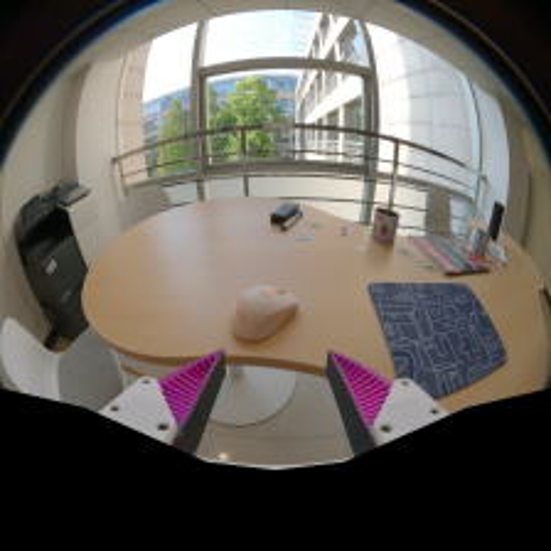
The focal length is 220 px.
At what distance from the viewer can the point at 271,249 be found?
50.3cm

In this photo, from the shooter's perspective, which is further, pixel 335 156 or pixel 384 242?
pixel 335 156

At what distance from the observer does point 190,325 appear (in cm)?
31.0

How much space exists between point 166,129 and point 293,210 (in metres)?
1.766

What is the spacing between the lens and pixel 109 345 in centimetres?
27.3

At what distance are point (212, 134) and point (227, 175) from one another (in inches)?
16.28

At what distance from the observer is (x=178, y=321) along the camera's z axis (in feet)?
1.041

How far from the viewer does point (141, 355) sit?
26.1cm

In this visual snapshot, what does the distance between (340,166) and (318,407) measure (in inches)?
70.64

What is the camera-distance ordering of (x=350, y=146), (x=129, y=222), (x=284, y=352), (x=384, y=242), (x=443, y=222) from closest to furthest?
(x=284, y=352) → (x=384, y=242) → (x=129, y=222) → (x=443, y=222) → (x=350, y=146)

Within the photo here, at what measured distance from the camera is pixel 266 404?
34.11 inches

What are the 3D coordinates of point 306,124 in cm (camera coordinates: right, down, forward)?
(24.2, -120.4, 140.1)

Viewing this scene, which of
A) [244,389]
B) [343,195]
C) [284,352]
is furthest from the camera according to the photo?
[343,195]

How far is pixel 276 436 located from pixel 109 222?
2.143 m

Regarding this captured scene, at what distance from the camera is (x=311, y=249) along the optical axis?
49.9 cm

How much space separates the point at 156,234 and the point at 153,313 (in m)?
0.391

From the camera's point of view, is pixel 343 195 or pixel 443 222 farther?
pixel 343 195

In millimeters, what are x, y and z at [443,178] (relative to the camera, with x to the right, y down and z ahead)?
(1759, -1009, 1532)

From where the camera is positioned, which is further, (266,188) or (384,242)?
(266,188)

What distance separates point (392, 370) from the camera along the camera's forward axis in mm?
236

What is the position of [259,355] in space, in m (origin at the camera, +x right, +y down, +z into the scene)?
(-0.022, 0.106, 0.270)

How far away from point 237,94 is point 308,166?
36.01 inches

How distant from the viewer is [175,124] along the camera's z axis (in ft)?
4.700
